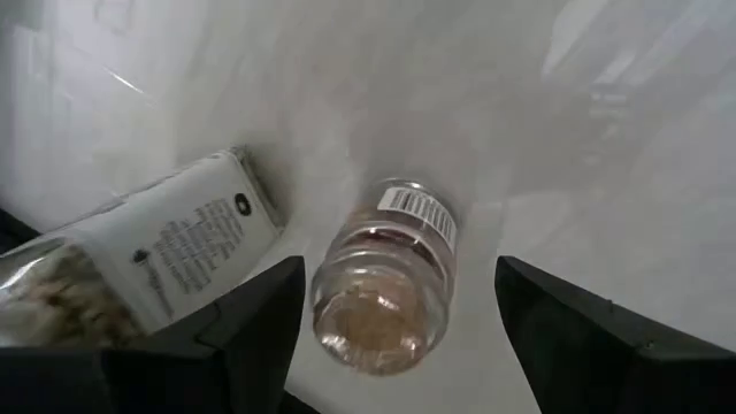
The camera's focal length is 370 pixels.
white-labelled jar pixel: (151, 259)
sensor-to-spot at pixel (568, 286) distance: 8.4 centimetres.
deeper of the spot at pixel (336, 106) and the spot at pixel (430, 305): The spot at pixel (336, 106).
